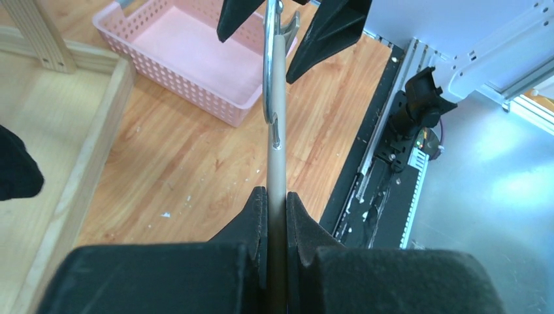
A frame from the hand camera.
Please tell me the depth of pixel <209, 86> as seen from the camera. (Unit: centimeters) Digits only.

54.7

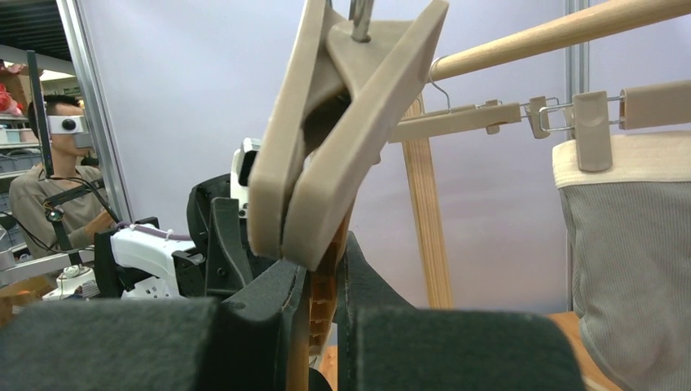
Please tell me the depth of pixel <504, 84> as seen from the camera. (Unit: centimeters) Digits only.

74.9

